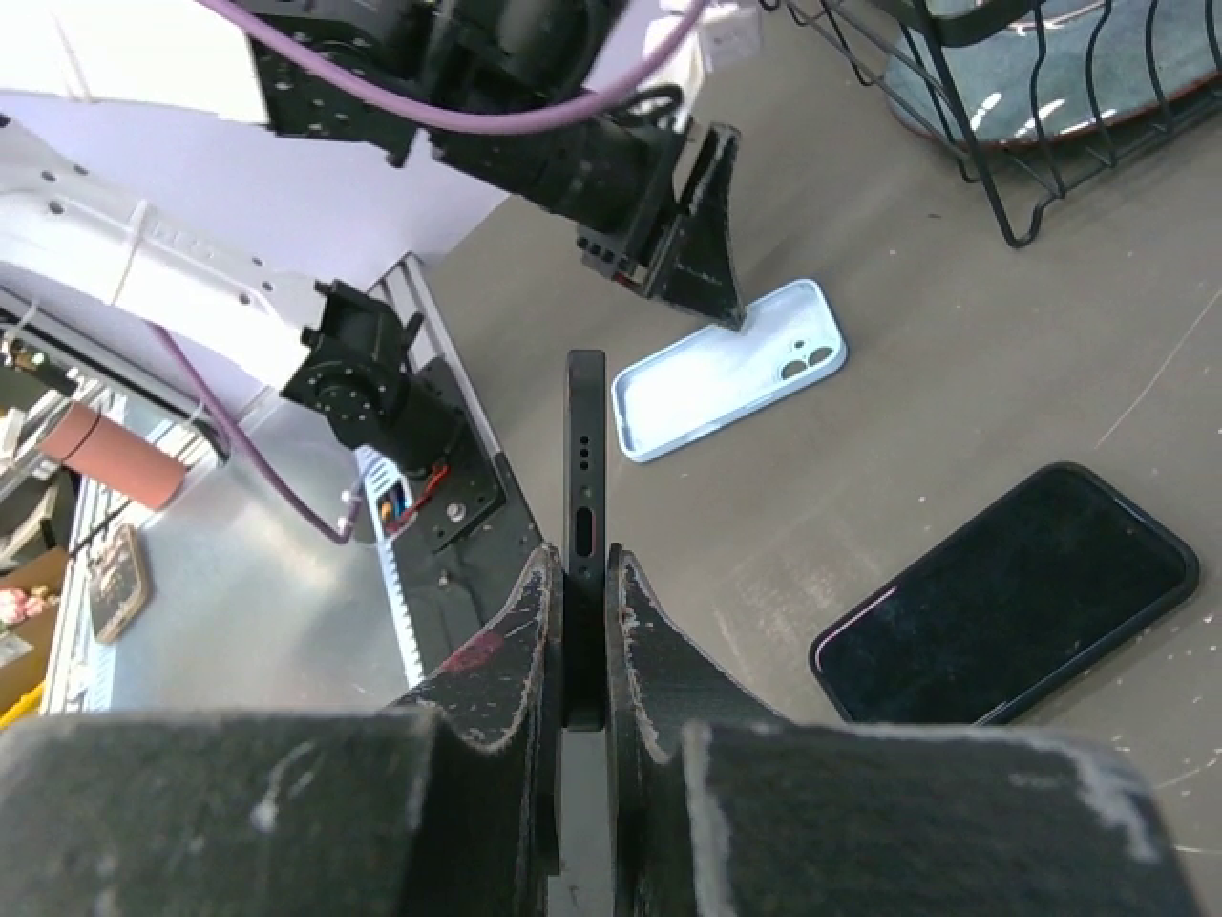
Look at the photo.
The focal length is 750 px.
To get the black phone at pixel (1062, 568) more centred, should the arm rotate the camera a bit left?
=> no
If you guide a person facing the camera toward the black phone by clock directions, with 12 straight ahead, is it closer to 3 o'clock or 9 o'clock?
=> 9 o'clock
